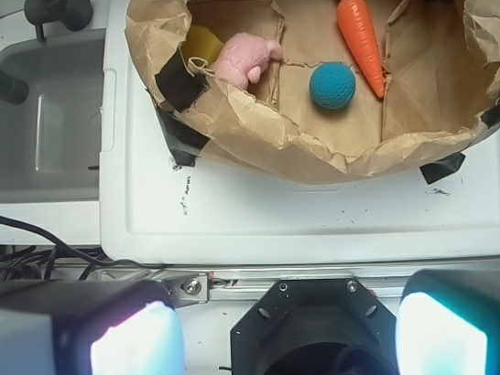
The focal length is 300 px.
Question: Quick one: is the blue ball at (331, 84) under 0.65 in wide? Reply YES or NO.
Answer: NO.

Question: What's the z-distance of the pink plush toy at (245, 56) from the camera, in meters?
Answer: About 0.251 m.

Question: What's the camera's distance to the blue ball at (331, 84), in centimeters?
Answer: About 26.0 cm.

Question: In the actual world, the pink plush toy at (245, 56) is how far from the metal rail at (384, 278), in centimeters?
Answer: About 23.3 cm.

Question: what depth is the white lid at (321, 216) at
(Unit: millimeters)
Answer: About 282 mm.

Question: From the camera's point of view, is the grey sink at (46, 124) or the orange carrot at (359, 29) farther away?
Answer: The grey sink.

